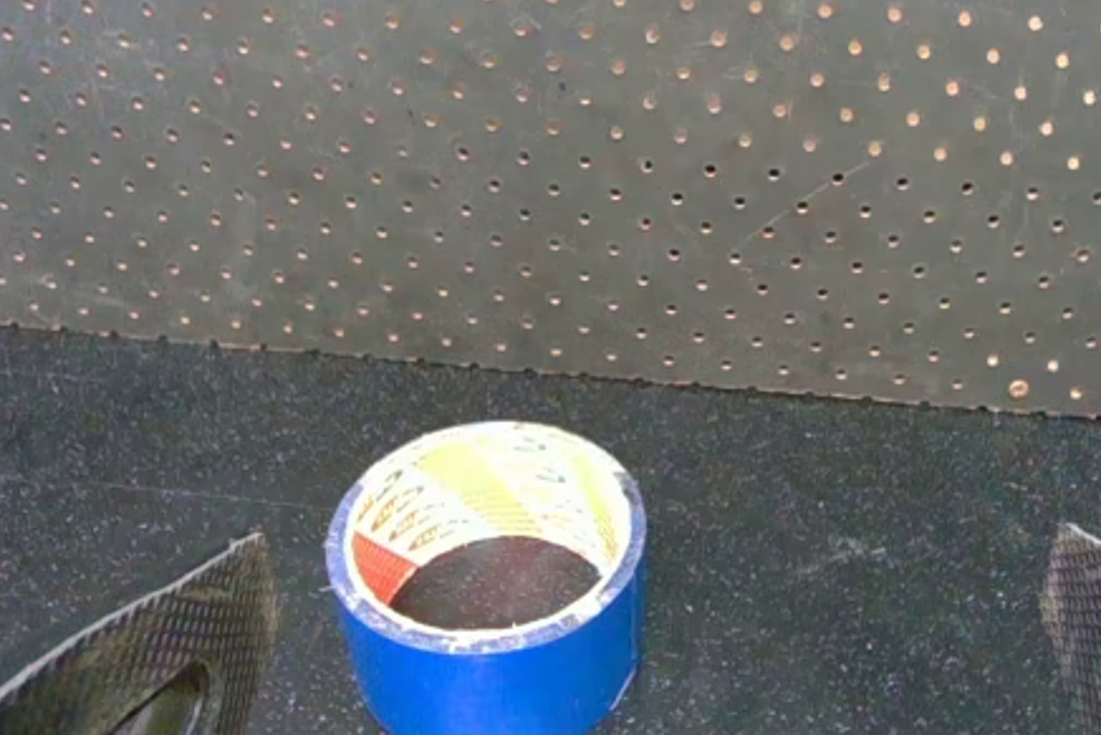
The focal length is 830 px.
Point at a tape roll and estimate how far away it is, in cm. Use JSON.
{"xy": [491, 483], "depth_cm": 27.7}
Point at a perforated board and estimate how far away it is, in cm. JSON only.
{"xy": [938, 114], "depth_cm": 31.4}
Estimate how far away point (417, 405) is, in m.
0.364
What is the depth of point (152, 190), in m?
0.367
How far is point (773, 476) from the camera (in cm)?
33.2
